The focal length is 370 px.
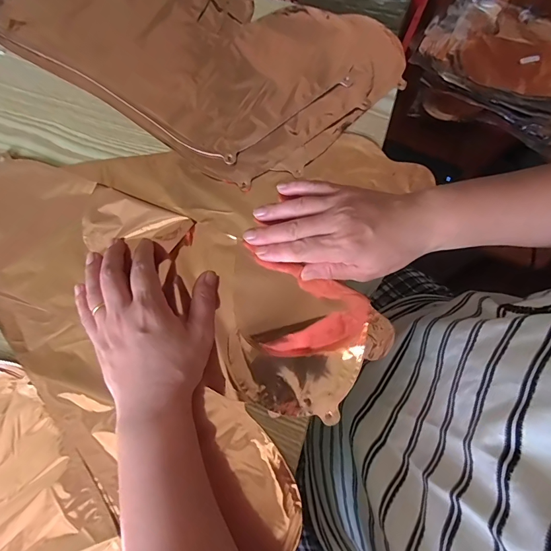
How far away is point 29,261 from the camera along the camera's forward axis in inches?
13.62

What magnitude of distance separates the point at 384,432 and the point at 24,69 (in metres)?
0.513

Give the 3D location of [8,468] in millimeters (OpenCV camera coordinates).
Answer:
(-212, 152, 311)

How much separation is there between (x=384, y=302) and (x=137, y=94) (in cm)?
39.9

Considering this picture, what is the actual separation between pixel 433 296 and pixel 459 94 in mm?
419

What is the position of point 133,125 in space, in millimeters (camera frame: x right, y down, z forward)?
(-146, -155, 376)

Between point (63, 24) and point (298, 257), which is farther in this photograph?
point (63, 24)

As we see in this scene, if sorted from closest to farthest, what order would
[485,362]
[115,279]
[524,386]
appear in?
1. [524,386]
2. [485,362]
3. [115,279]

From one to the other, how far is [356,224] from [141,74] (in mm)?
288

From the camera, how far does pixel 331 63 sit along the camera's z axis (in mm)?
392

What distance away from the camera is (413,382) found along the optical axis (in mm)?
345

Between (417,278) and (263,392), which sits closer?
(263,392)

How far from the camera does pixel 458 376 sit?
0.942 feet

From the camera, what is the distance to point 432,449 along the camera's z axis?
10.90 inches

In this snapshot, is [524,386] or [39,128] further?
[39,128]

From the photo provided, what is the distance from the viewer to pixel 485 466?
223mm

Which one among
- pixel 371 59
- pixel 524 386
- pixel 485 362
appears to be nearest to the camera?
pixel 524 386

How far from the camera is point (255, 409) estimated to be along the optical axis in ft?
1.052

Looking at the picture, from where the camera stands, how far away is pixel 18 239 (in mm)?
350

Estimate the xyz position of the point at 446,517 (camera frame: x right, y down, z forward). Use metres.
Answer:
(0.103, 0.144, 0.233)

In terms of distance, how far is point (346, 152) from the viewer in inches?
14.60

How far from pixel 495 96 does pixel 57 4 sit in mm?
691

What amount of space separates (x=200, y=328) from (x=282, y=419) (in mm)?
102
